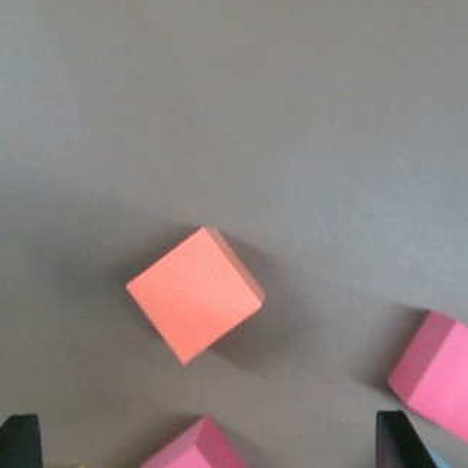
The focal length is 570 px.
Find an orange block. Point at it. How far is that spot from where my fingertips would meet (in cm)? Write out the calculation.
Where the fingertips would meet: pixel (209, 420), depth ≈ 16.4 cm
Orange block: pixel (200, 291), depth ≈ 33.7 cm
Forward = object depth - fingertip depth = 33.7 - 16.4 = 17.3 cm
Right of the fingertips ≈ -1.7 cm
Down from the fingertips ≈ -1.3 cm
Distance = √(forward² + right² + down²) = √(17.3² + (-1.7)² + (-1.3)²) = 17.4 cm
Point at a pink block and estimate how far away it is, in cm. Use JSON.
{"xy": [458, 378], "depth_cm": 33.3}
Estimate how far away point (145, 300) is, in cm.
33.9
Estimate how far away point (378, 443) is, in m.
0.143
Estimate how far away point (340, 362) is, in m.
0.395
